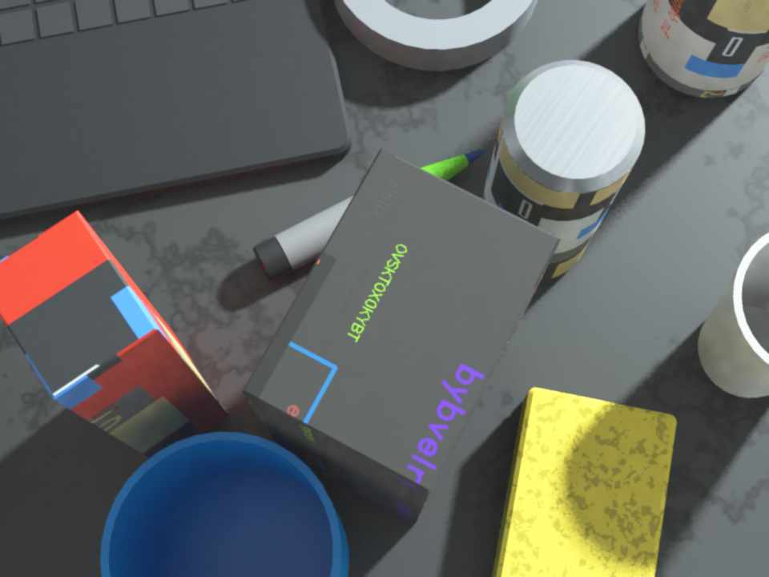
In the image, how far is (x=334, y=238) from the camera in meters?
0.40

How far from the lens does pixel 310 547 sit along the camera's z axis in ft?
1.74

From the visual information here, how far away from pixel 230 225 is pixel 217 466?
12.1 cm

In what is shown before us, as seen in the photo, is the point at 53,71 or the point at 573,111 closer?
the point at 573,111

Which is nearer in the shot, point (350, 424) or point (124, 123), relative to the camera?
point (350, 424)

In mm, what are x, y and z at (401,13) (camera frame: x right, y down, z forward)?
(8, -132, 574)

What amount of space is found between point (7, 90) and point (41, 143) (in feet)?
0.11

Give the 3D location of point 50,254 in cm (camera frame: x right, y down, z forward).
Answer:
(-10.6, -1.1, 38.0)

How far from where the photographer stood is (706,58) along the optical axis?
0.55m

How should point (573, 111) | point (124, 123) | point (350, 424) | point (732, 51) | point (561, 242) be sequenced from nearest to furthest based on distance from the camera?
point (350, 424) → point (573, 111) → point (561, 242) → point (732, 51) → point (124, 123)

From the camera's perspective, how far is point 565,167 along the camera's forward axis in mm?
438

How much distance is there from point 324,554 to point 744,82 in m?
0.30

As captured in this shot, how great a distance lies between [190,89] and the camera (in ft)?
1.89

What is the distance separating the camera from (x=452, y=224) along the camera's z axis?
1.315 feet

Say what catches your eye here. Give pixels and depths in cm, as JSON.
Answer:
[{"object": "can", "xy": [565, 152], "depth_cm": 43.9}]

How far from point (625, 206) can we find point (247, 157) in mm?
182

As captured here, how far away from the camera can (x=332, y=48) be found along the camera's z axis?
58.5 cm

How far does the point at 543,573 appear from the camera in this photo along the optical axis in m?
0.50
